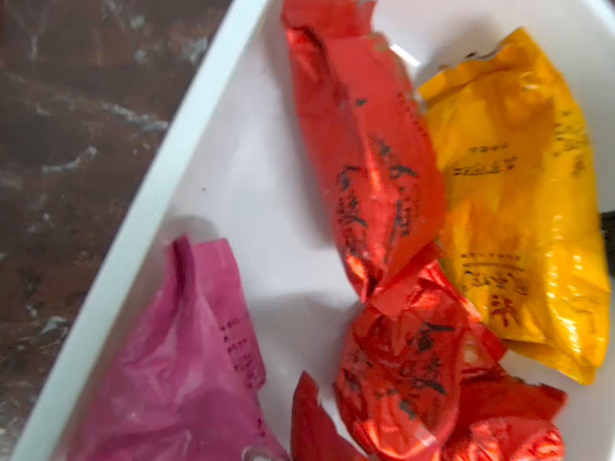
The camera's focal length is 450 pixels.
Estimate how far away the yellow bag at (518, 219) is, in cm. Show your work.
Physical span ≈ 10.4 cm
Opposite edges: (496, 49), (537, 359)
Span in pixels = sqrt((537 - 496)^2 + (359 - 49)^2) = 313 px
Distance = focal length * physical span / span in pixels = 450 * 10.4 / 313 = 15.0 cm
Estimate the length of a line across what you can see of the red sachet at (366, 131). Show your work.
Physical span ≈ 4.2 cm
Opposite edges: (307, 150), (420, 114)
Span in pixels = sqrt((420 - 307)^2 + (150 - 114)^2) = 119 px
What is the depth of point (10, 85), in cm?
12.9
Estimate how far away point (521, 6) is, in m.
0.151
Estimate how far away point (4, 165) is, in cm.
12.9
